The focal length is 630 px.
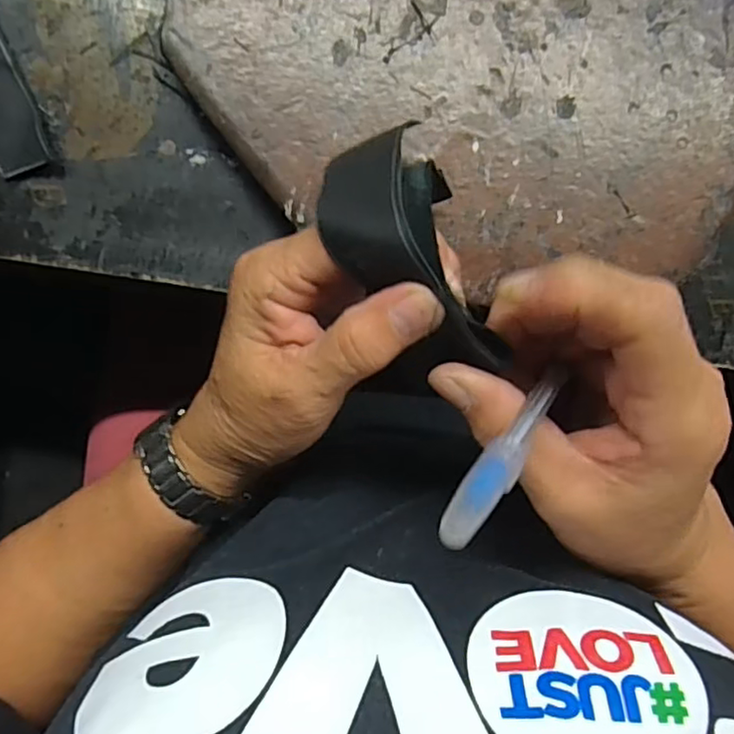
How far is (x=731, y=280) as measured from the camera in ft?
1.053

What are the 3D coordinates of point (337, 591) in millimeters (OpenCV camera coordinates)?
(-10, 74, 205)

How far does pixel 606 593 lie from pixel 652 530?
0.108ft

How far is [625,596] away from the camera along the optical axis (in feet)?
0.723

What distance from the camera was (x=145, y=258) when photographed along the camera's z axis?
29.5 centimetres

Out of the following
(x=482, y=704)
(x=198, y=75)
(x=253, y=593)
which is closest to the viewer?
(x=482, y=704)

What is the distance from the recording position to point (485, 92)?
0.285 metres

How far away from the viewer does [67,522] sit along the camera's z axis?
0.271 metres

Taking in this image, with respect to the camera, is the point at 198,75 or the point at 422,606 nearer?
the point at 422,606

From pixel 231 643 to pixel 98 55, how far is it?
0.852 feet

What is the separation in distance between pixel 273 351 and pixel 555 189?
15.8cm

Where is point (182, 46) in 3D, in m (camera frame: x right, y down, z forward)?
(-0.079, -0.137, 0.272)

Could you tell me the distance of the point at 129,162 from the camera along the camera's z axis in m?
0.294

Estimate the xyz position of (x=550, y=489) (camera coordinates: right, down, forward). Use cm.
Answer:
(6.0, 4.0, 20.5)

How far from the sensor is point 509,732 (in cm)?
17.6

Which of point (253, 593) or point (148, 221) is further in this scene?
point (148, 221)

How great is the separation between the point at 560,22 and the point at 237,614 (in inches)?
11.08

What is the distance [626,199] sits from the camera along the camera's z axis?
293 millimetres

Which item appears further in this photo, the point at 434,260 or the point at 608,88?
the point at 608,88

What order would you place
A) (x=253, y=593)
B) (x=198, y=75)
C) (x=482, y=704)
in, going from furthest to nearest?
1. (x=198, y=75)
2. (x=253, y=593)
3. (x=482, y=704)

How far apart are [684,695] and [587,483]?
0.067 metres

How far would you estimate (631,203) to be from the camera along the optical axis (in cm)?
29.3
